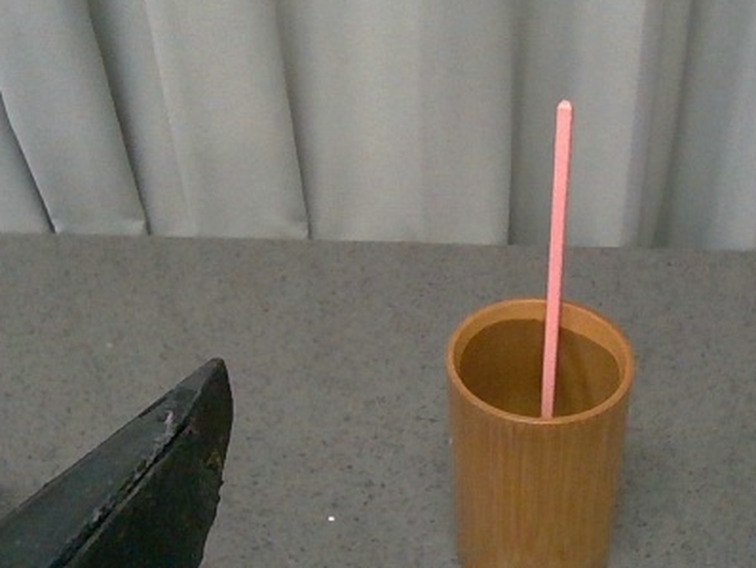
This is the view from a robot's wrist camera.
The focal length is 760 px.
### Moving forward 55 cm along where it's aimed, does the hand stay short of the salmon-pink chopstick? Return JSON.
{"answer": false}

### Is the gripper to the left of the salmon-pink chopstick in the image? Return JSON.
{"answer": true}

